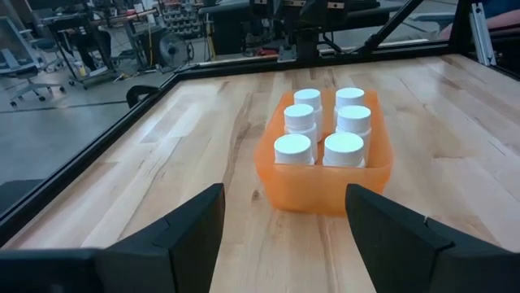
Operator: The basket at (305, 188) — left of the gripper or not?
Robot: nope
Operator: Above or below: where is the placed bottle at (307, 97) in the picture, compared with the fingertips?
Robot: above
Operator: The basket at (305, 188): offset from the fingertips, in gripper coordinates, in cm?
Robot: 3.3 centimetres to the right, then 7.0 centimetres down, then 13.6 centimetres forward
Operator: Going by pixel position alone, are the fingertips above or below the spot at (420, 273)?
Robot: above
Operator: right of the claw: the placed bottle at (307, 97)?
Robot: yep
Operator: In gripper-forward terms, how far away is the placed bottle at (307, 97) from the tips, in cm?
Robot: 26.2 centimetres
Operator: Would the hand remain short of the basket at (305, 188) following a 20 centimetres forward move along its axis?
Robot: nope
